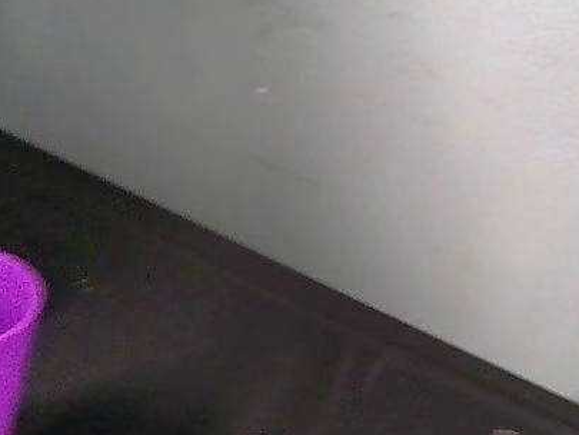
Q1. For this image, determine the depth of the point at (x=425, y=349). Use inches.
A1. Approximately 15.7 inches.

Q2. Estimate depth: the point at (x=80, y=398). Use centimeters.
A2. Approximately 31.3 centimeters.

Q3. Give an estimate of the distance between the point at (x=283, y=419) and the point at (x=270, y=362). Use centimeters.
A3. Approximately 4.1 centimeters.

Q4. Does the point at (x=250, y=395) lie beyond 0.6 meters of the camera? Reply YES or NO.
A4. NO.

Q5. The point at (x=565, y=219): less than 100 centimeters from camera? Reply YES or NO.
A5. YES.

